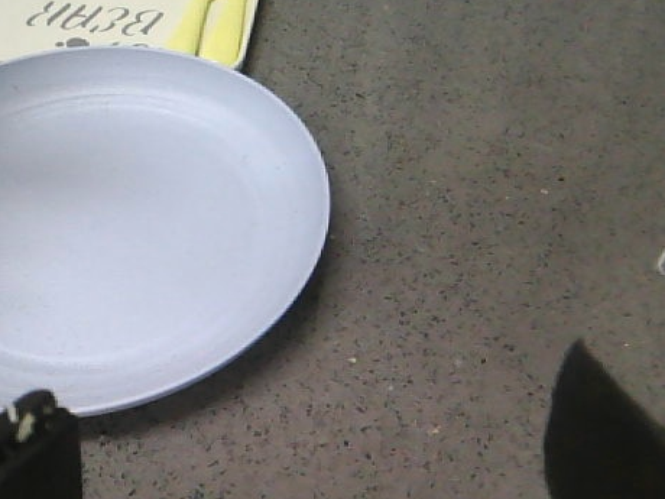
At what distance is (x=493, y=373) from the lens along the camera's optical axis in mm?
317

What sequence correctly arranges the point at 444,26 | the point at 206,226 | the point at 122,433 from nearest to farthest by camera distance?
1. the point at 122,433
2. the point at 206,226
3. the point at 444,26

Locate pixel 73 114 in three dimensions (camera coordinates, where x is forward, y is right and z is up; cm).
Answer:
(39.0, -14.4, 7.5)

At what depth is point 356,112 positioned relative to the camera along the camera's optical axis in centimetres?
42.2

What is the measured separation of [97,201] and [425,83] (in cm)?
21.2

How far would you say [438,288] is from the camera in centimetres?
34.5

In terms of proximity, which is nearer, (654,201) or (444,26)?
(654,201)

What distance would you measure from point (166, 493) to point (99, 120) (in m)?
0.215

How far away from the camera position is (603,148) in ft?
1.368

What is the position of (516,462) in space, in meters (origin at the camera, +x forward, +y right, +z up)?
(0.292, 0.073, -0.085)

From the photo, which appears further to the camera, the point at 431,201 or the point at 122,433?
the point at 431,201

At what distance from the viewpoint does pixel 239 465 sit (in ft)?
0.922

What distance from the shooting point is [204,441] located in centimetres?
28.6

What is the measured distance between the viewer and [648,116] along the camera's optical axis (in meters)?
0.438

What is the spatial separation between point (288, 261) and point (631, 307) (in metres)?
0.163

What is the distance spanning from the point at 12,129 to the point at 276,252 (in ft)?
0.550

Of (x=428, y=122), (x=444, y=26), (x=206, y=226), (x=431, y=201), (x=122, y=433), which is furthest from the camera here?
(x=444, y=26)

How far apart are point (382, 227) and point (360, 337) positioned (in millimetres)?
68

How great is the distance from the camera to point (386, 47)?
465mm

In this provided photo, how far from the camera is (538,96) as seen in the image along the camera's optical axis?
0.444 meters

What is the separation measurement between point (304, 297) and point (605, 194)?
6.98 inches

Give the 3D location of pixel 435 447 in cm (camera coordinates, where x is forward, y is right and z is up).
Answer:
(29.3, 4.2, -8.0)

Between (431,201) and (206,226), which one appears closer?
(206,226)
